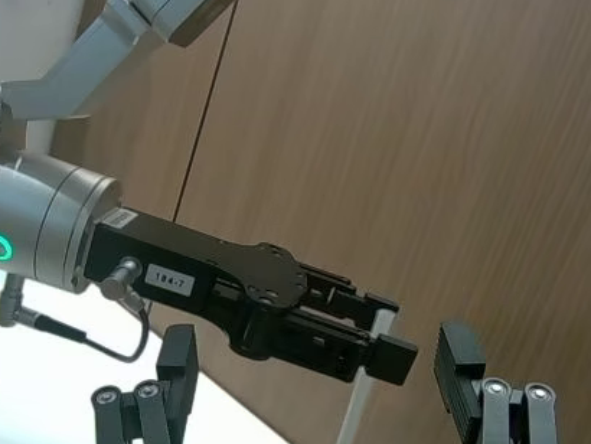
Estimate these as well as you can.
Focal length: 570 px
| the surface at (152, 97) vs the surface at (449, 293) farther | the surface at (152, 97) |
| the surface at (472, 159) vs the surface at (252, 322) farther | the surface at (472, 159) |
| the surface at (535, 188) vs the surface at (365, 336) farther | the surface at (535, 188) |
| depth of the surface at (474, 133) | 47.7 centimetres |
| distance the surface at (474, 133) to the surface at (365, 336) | 28.9 centimetres |
